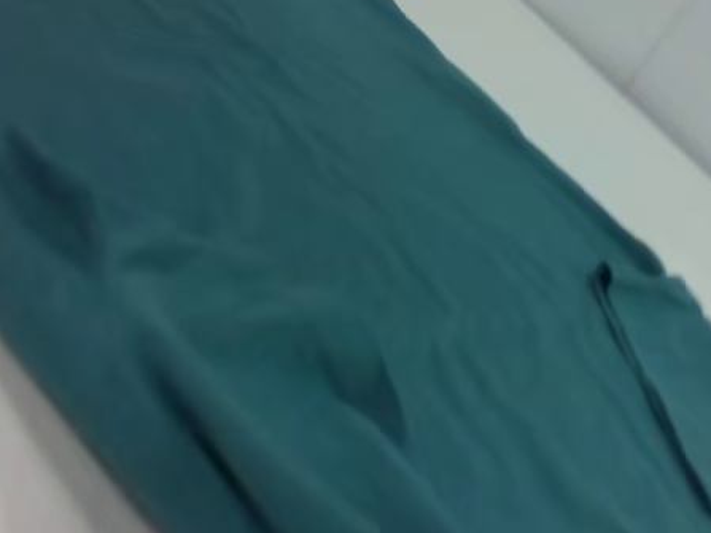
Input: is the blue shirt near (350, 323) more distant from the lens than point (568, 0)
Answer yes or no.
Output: No.
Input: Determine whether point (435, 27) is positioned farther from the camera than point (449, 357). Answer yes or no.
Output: Yes.
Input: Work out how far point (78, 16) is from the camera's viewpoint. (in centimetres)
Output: 48.1 cm.
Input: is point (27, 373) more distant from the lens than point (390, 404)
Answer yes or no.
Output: No.
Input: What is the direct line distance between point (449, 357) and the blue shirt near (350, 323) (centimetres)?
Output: 5.2 cm.
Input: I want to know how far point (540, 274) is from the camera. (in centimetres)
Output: 53.3 cm.
